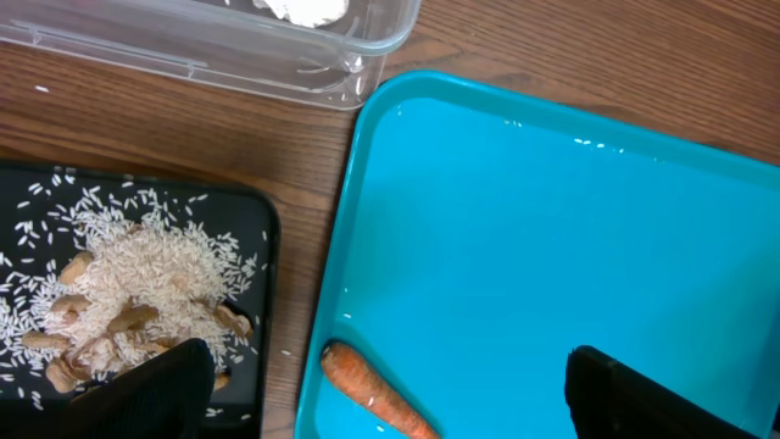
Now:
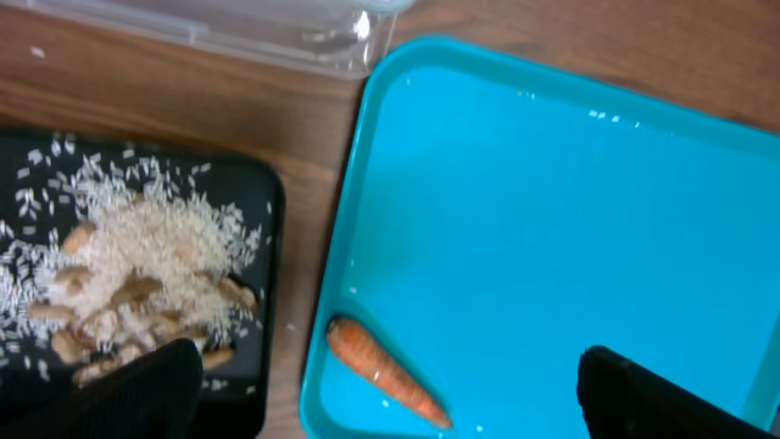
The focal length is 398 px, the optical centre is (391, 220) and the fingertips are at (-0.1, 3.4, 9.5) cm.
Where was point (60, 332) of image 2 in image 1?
[55, 361]
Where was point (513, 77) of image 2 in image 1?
[501, 107]
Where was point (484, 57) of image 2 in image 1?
[473, 89]
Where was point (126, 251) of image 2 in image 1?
[122, 280]
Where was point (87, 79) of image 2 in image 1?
[89, 114]
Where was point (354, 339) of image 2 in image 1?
[348, 364]
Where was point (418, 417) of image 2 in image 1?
out of view
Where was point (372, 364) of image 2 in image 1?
[367, 389]
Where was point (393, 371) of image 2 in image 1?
[387, 396]
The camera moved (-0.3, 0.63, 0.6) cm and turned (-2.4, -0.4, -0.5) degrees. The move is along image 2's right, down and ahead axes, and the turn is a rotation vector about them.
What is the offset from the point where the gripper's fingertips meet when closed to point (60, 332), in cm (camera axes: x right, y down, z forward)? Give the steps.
Same point in image 1: (55, 361)
Lens distortion: small
Corrected for the turn = (55, 361) rotated by (2.4, 0.4, 0.5) degrees = (63, 339)
Parallax in y = 339 - 332 = 7 px, too small to triangulate
Depth ≈ 24.9 cm
Right of the camera ≈ -21.1 cm
Down from the camera ≈ 7.1 cm
Offset = (right, down, depth) - fingertips = (-21.1, 7.1, 24.9) - (-0.1, 3.4, 9.5) = (-21.0, 3.7, 15.4) cm
Would closing now pinch that exact spot? no
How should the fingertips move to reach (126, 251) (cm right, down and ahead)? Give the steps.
Same point in image 1: (122, 280)
Lens distortion: small
Corrected for the turn = (122, 280) rotated by (2.4, 0.4, 0.5) degrees = (127, 260)
Parallax in y = 260 - 251 = 9 px, too small to triangulate
Depth ≈ 24.4 cm
Right of the camera ≈ -16.5 cm
Down from the camera ≈ 2.0 cm
Offset = (right, down, depth) - fingertips = (-16.5, 2.0, 24.4) - (-0.1, 3.4, 9.5) = (-16.4, -1.4, 14.9) cm
Would closing now pinch that exact spot? no
